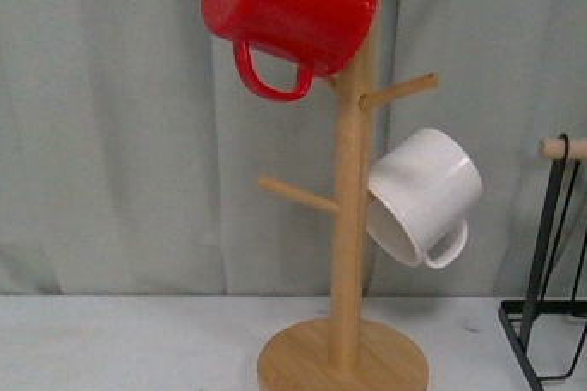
Q: For my lab report, what is the width of the cup at pixel (426, 184)? Give it in mm. Roughly is fine. Just the number.
A: 70
